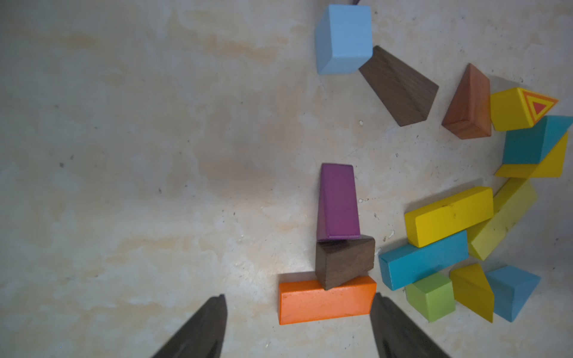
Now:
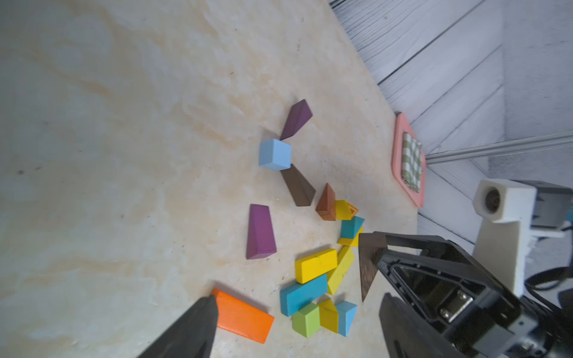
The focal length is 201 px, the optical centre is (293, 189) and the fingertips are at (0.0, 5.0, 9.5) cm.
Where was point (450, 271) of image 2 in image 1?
out of view
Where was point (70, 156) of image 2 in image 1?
[89, 135]
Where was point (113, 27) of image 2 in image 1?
out of view
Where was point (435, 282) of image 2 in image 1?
out of view
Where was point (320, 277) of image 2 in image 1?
[454, 236]
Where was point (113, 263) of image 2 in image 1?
[168, 239]
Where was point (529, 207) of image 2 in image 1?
out of view
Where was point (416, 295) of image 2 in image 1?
out of view
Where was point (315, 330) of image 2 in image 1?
[444, 312]
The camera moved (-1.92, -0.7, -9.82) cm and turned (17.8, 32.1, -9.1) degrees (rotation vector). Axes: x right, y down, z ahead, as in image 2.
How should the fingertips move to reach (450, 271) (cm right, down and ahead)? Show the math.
In image 1: out of view, so can't triangulate
Depth by eye ≈ 15.2 cm
Right of the camera ≈ 11.9 cm
Down from the camera ≈ 5.8 cm
From the fingertips = (right, down, depth) − fingertips = (11.9, 5.8, 15.2) − (0.0, 5.0, 9.5) = (11.9, 0.8, 5.7) cm
Is that point where the fingertips would close? no
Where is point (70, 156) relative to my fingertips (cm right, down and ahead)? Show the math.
In image 1: (89, 135)
Lens distortion: small
Corrected for the turn = (89, 135) rotated by (-17.8, -32.1, 9.1) degrees = (-422, 63)
Shift in x = -422 − 70 = -492 px
Pixels from centre = -422 − 293 = -715 px
Depth = (focal length × move right − pixels from centre × move ahead) ÷ shift = (201 × (-1.92) − (-715) × (-9.82)) ÷ (-492) = (-385.92 − 7021.3) ÷ (-492) = -7407.22 ÷ (-492) = 15.1 cm
Right of the camera = (x − centre x) × depth ÷ focal length = (70 − 293) × 15.1 ÷ 201 = -16.8 cm
Down from the camera = (y − centre y) × depth ÷ focal length = (156 − 189) × 15.1 ÷ 201 = -2.5 cm
From the fingertips = (right, down, depth) − fingertips = (-16.8, -2.5, 15.1) − (0.0, 5.0, 9.5) = (-16.8, -7.5, 5.6) cm
Is that point where the fingertips would close? no
